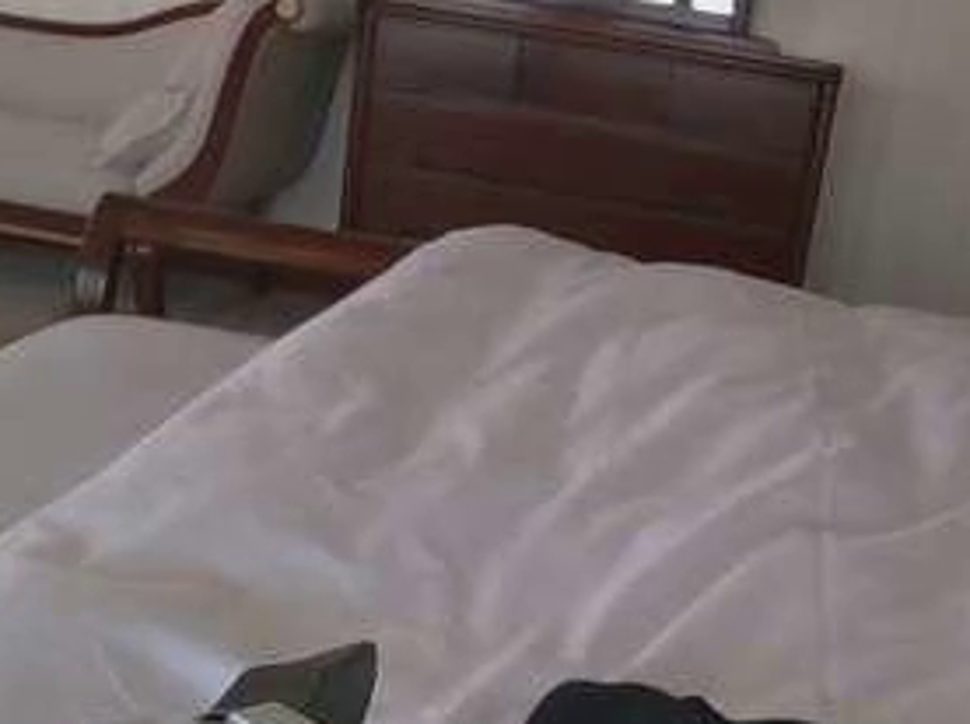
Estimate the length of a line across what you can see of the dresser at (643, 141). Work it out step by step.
True span ≈ 111.6 cm
Opposite edges: (350, 108), (820, 161)
Apparent span = sqrt((820 - 350)^2 + (161 - 108)^2) = 473 px
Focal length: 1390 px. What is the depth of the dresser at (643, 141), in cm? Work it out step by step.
Depth = focal length * true span / apparent span = 1390 * 111.6 / 473 = 328.0 cm
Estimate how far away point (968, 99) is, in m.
3.608
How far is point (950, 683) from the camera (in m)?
0.777
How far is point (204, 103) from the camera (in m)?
3.070
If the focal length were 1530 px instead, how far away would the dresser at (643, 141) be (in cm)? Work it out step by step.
Depth = focal length * true span / apparent span = 1530 * 111.6 / 473 = 361.0 cm
